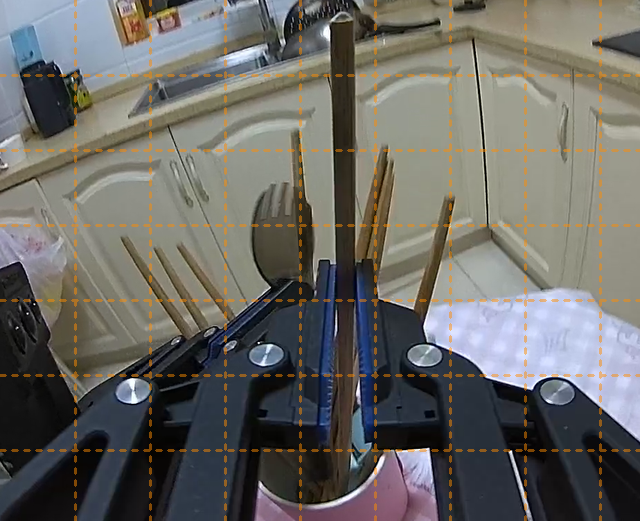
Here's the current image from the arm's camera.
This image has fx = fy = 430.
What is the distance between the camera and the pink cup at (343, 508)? 20 cm
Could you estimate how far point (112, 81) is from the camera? 137 cm
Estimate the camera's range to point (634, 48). 60 cm
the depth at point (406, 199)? 127 cm
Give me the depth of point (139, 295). 127 cm
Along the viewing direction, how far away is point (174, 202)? 111 cm
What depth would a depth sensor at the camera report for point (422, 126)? 114 cm
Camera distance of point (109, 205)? 107 cm
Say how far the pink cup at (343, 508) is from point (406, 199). 114 cm
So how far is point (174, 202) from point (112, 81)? 67 cm
